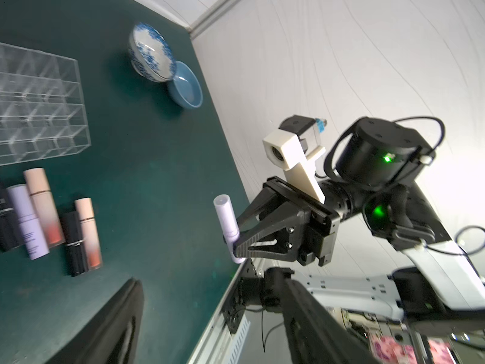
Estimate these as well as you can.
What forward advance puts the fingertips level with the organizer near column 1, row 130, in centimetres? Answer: 17.1 cm.
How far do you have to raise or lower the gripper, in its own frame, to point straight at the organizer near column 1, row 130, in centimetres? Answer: 2.5 cm up.
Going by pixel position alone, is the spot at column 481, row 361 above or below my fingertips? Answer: Below.
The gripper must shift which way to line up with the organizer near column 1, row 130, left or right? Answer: Left.
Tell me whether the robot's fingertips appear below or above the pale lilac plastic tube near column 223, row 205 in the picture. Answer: Below.
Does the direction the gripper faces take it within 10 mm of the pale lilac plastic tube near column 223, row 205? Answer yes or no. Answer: No.
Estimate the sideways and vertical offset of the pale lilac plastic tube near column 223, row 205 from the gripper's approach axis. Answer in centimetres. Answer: 1.0 cm to the right, then 2.1 cm down.
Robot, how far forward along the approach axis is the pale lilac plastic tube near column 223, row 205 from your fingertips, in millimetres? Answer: 97 mm.
